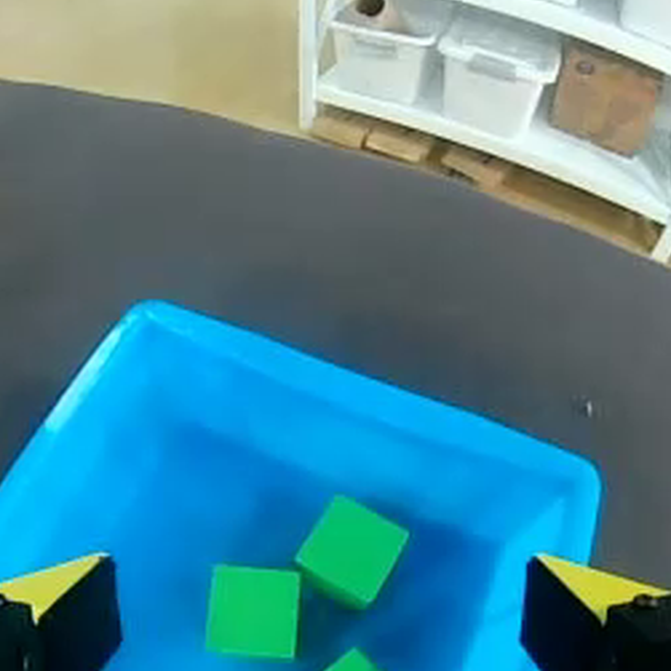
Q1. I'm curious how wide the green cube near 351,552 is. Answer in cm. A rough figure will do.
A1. 3cm

